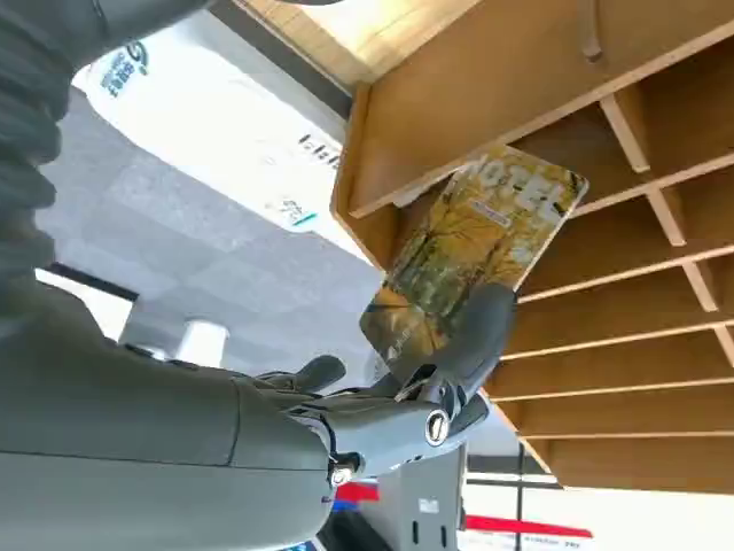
The camera depth at the spot at 690,423 is 17 centimetres.
From where the picture was taken, the spot at 385,67 is about 19 centimetres away.
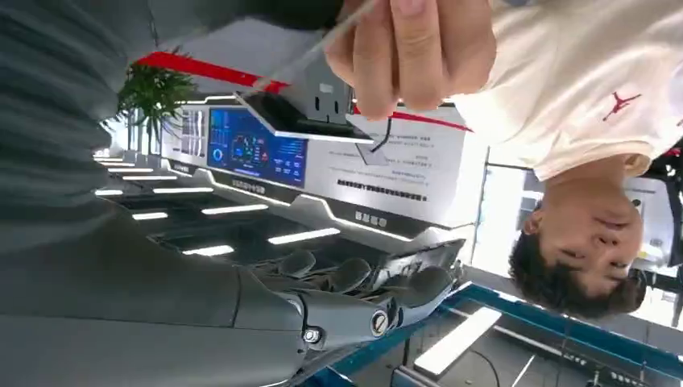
The camera depth at the spot at 414,202 is 419 centimetres.
From where the picture was taken, the spot at 411,244 is about 416 centimetres away.
